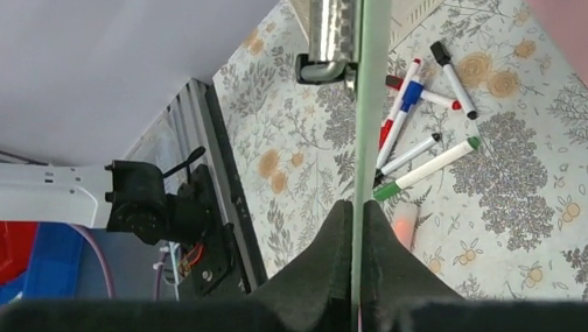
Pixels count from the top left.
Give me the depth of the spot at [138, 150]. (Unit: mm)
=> 987
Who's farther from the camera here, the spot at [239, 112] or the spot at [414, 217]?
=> spot at [239, 112]
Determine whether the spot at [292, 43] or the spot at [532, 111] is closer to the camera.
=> spot at [532, 111]
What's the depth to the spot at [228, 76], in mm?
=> 842
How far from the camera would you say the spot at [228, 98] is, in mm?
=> 818
